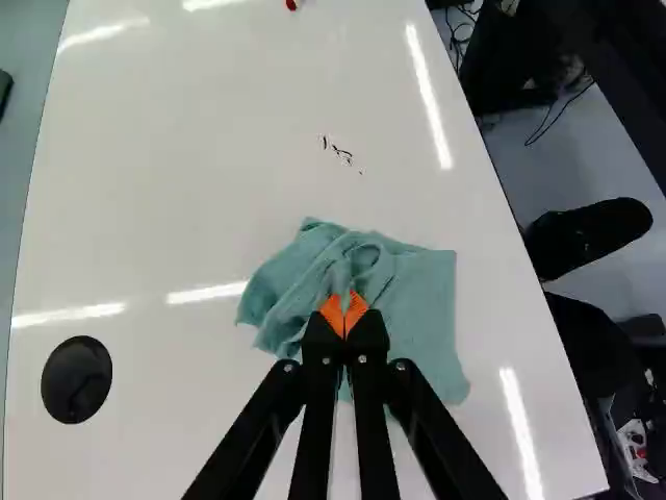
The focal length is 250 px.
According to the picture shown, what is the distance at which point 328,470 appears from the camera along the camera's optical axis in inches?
3.26

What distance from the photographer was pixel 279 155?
305 mm

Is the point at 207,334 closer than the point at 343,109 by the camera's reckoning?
Yes

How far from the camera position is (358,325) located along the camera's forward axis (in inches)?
5.60

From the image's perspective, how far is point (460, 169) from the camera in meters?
0.293

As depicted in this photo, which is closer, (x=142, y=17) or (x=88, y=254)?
(x=88, y=254)

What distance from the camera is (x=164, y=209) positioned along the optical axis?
29.0 cm

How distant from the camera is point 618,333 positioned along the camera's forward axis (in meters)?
0.665

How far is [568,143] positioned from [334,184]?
1464 millimetres

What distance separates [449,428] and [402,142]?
298mm

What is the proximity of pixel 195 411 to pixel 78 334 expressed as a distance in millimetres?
154

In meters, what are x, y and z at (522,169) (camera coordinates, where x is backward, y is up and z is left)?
(-1.136, 0.420, -0.831)

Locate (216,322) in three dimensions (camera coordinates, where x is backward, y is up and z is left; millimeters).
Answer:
(-256, -64, 131)

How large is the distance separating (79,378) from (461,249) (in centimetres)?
41.6

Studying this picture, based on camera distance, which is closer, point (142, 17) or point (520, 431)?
point (520, 431)

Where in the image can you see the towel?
[418, 313]

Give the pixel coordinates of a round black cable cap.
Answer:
(76, 379)

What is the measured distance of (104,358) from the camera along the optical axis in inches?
9.66

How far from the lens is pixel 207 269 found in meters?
0.271
